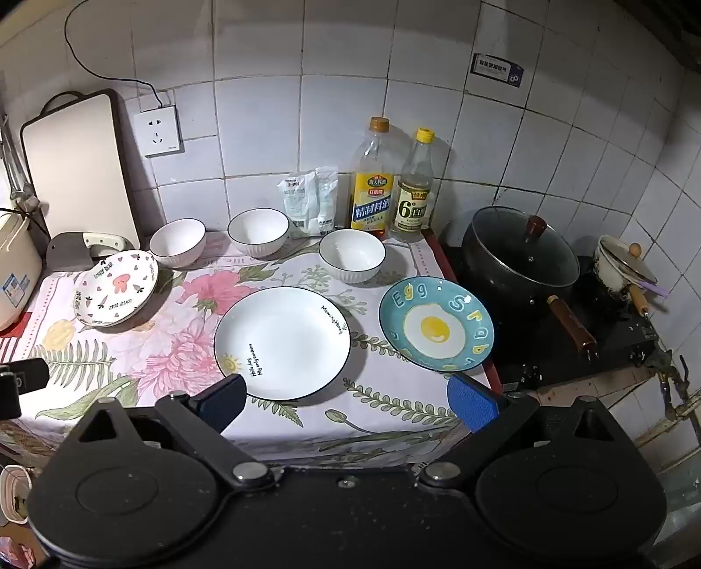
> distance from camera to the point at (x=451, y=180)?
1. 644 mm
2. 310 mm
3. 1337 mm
1.
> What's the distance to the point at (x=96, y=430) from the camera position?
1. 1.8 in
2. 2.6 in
2.
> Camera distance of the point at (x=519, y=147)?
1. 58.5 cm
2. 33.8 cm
1.
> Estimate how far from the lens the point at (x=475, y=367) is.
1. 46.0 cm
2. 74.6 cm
1.
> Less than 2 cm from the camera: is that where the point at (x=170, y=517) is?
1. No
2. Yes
1.
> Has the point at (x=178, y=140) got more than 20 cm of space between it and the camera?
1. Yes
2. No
1.
